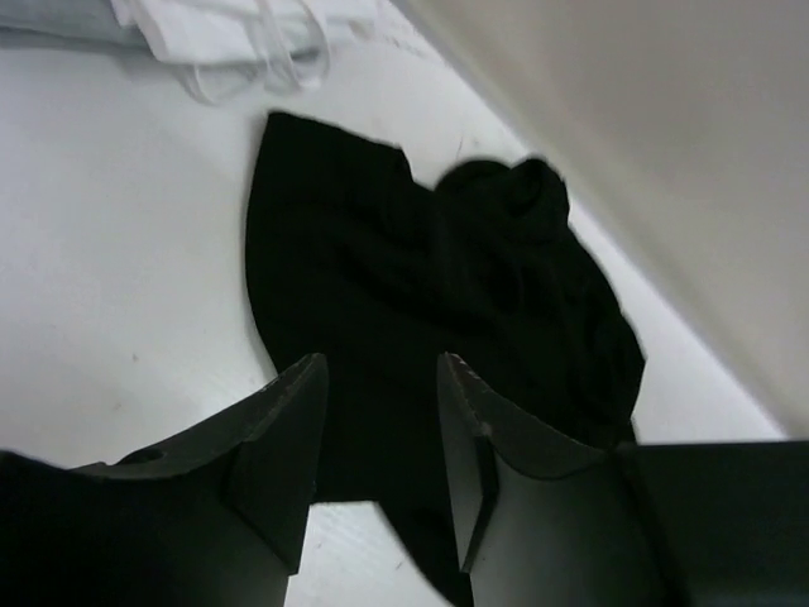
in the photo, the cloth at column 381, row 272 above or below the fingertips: above
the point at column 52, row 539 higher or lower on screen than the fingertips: lower
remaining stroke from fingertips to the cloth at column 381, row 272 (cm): 14.2
